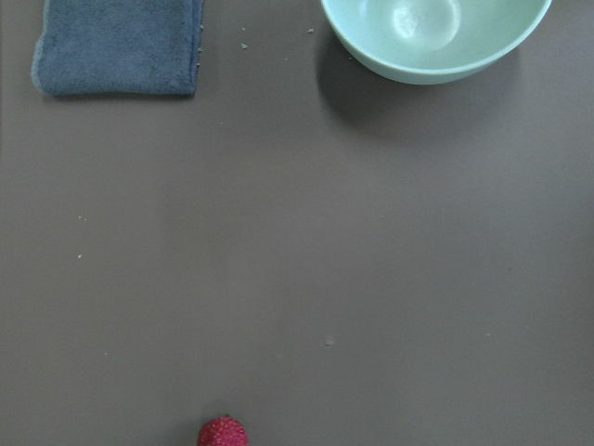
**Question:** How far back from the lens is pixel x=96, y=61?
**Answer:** 31.3 cm

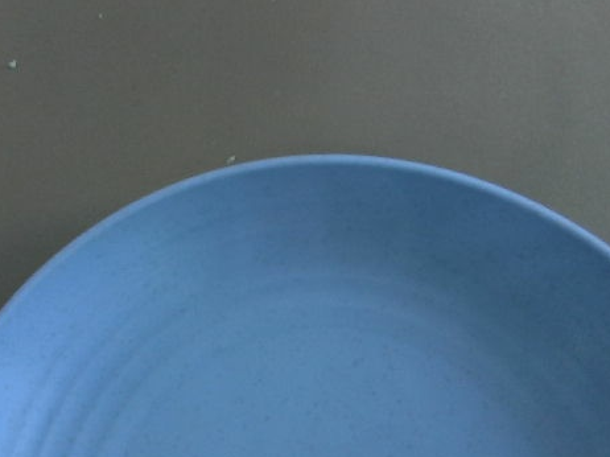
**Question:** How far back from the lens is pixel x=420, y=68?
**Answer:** 20.0 cm

